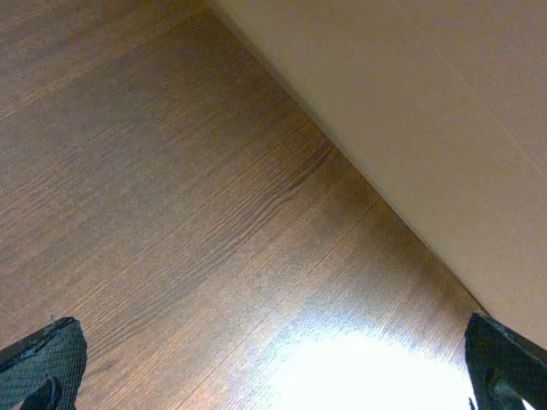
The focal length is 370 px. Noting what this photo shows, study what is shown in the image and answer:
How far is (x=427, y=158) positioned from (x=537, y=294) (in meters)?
0.208

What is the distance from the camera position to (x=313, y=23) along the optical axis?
0.455 meters

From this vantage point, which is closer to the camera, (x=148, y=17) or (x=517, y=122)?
(x=517, y=122)

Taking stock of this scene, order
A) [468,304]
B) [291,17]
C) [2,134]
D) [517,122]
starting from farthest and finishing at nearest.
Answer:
[468,304] > [291,17] > [2,134] > [517,122]

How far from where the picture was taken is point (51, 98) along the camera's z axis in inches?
16.52

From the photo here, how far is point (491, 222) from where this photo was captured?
0.437m

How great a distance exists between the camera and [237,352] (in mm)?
402

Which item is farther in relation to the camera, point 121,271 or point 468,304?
point 468,304

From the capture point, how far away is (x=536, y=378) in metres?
0.069

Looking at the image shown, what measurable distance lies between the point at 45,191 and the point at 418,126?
0.424 metres

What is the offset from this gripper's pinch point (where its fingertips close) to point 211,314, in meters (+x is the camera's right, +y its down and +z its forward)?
(-0.065, 0.086, 0.310)

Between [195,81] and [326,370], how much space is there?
1.304 ft

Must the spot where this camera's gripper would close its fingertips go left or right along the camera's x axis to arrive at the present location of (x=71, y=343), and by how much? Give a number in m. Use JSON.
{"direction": "left", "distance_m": 0.044}

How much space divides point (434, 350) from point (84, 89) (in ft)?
1.793

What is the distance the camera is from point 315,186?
1.638 ft

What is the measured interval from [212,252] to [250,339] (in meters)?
0.106

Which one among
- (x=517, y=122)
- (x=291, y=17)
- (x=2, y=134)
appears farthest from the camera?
(x=291, y=17)

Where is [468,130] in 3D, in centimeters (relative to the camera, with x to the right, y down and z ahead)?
(20.5, -7.8, 39.2)

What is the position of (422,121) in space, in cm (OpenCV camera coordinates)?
(16.9, -9.6, 42.5)

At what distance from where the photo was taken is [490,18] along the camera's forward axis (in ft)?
1.055

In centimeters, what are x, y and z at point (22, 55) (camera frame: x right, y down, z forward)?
(-29.8, -17.8, 42.3)

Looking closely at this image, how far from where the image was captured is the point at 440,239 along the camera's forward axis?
508mm

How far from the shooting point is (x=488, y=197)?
0.422 metres

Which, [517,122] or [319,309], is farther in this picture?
[319,309]

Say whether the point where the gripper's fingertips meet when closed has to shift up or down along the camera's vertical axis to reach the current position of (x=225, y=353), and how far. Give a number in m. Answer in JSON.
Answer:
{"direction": "down", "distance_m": 0.126}

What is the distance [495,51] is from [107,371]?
472mm

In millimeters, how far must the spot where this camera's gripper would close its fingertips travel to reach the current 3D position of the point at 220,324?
329
